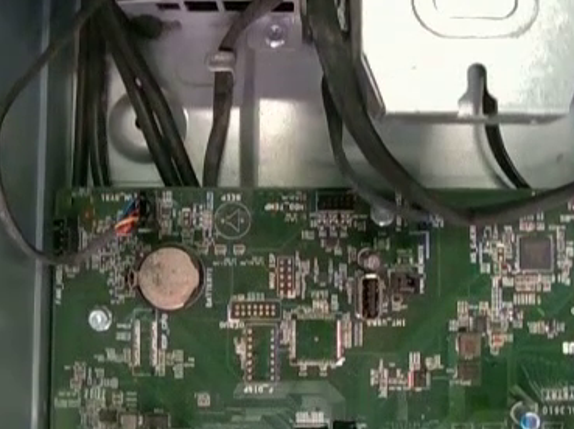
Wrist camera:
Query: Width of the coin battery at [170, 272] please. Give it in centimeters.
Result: Roughly 2.2 cm.
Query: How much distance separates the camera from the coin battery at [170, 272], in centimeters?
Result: Roughly 20.1 cm.
